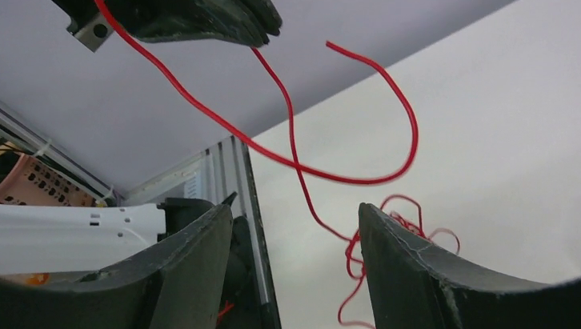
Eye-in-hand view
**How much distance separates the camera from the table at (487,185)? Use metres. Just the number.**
0.40

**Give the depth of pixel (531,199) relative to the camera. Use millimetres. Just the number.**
368

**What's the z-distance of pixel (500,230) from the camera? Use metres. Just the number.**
0.36

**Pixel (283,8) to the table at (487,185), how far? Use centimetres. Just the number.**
40

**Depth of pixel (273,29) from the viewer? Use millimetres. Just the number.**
118

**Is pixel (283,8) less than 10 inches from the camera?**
no

